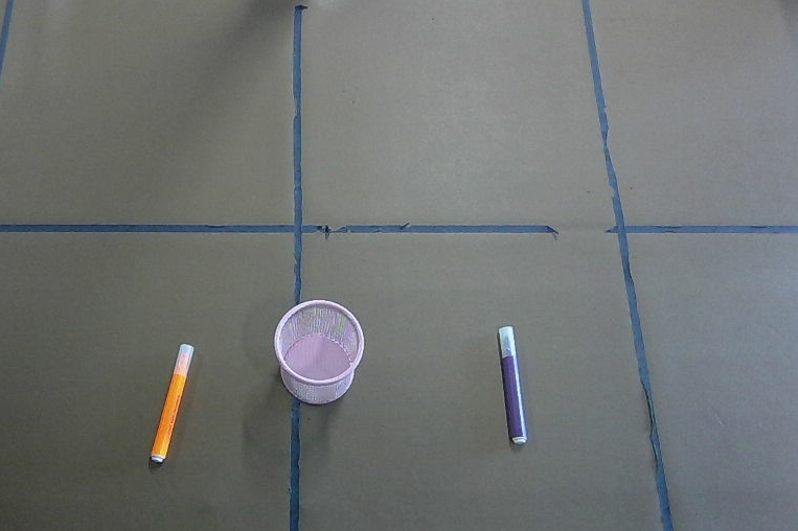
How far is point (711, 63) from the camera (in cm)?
98.9
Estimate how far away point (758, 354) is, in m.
0.849
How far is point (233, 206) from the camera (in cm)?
91.0
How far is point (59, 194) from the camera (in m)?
0.917
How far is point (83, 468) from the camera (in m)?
0.793
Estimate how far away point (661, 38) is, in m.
1.013
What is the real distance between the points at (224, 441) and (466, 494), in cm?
27.0
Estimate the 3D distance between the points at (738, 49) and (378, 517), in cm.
80.3
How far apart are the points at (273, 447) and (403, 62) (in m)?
0.548
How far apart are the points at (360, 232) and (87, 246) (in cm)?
33.3
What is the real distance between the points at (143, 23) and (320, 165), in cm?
33.4
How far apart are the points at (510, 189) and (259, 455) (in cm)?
45.7
